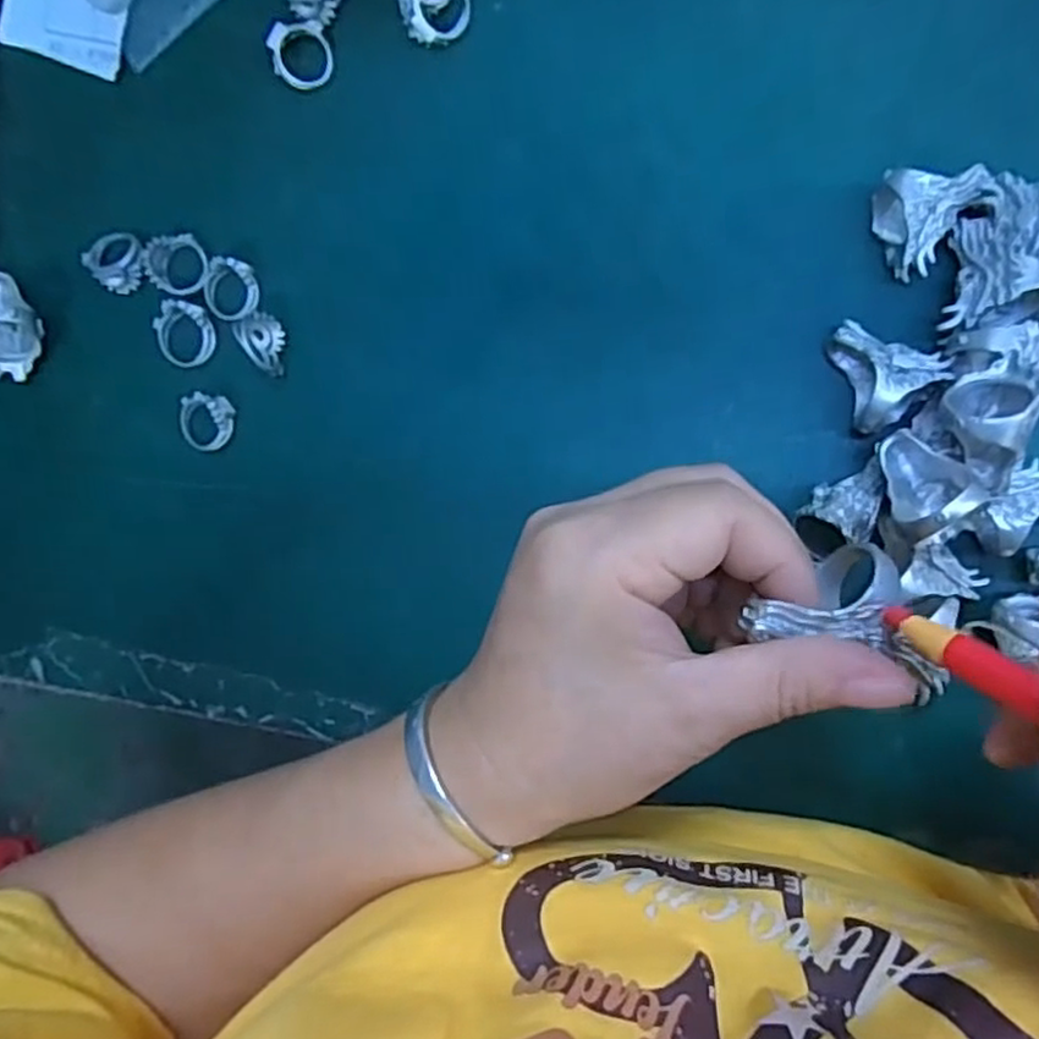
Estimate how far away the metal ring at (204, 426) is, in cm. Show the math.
Opposite edges: (207, 393), (207, 453)
Real size ≈ 2.3 cm
Size in pixels = 453 − 393 = 60 px
Focal length ≈ 810 px
Distance from the camera = focal length × real size / size in pixels = 810 × 2.3 / 60 = 31.0 cm
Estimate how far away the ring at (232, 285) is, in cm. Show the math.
Opposite edges: (232, 257), (232, 322)
Real size ≈ 2.4 cm
Size in pixels = 322 − 257 = 65 px
Distance from the camera = focal length × real size / size in pixels = 810 × 2.4 / 65 = 29.9 cm
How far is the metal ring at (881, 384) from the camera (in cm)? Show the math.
Opposite edges: (853, 427), (941, 354)
Real size ≈ 3.8 cm
Size in pixels = √((941 − 853)² + (427 − 354)²) = 114 px
Distance from the camera = focal length × real size / size in pixels = 810 × 3.8 / 114 = 27.0 cm
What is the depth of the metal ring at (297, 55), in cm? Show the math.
Opposite edges: (301, 20), (301, 92)
Real size ≈ 2.6 cm
Size in pixels = 92 − 20 = 72 px
Distance from the camera = focal length × real size / size in pixels = 810 × 2.6 / 72 = 29.2 cm
